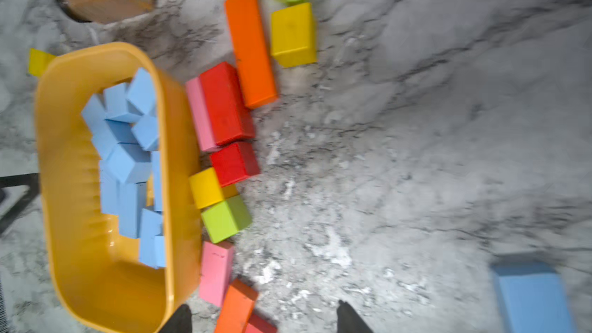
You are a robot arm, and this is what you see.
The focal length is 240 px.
[request] Which half of the picture (right or left) would you mask so that the long blue block at (x=131, y=192) disappears?
[reply] Left.
[request] If the right half of the photo were blacked out, could you still see the matte light-blue rectangular block at (x=141, y=95)?
[reply] Yes.
[request] Which way, left or right, is the wrong direction to pan the camera to centre the yellow plastic tray at (x=124, y=297)?
[reply] Right.
[request] Scanning the photo from its right edge to its left, does the centre come after or before the yellow plastic tray at (x=124, y=297)?
[reply] Before.
[request] If the gripper ignored the item closer to the image's top edge, which of the long blue block at (x=131, y=192) or the matte light-blue rectangular block at (x=141, y=95) would it pick?
[reply] The long blue block.
